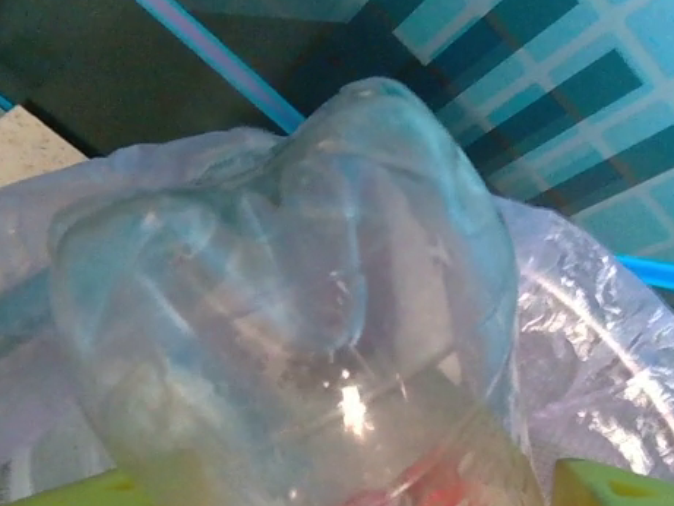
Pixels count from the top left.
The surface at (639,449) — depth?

Around 17.8 centimeters.

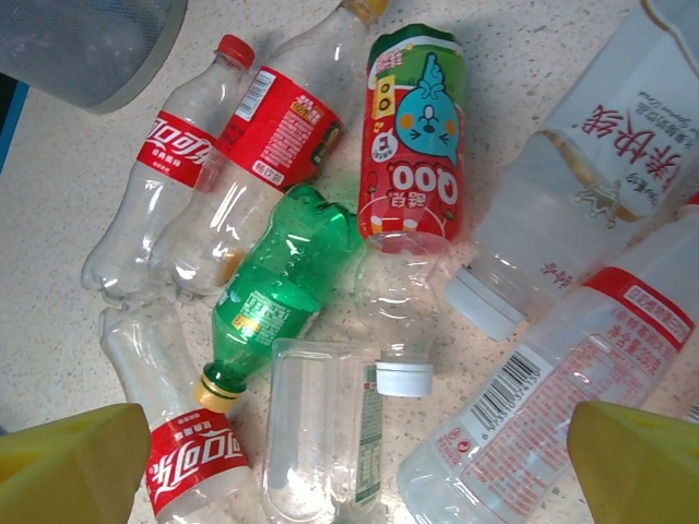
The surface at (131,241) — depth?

Around 34.8 centimeters.

